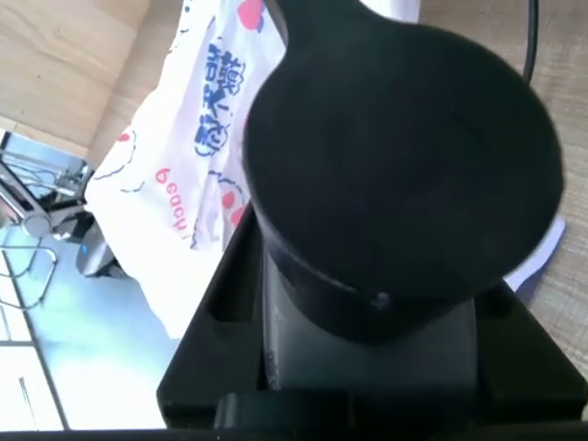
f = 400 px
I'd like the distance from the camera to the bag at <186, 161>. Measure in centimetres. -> 39 centimetres.
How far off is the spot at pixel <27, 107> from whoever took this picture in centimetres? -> 66 centimetres.
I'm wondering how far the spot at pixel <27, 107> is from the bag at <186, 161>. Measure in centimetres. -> 44 centimetres.
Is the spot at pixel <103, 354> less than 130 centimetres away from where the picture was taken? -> No.
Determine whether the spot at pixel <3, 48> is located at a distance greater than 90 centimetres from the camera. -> No.
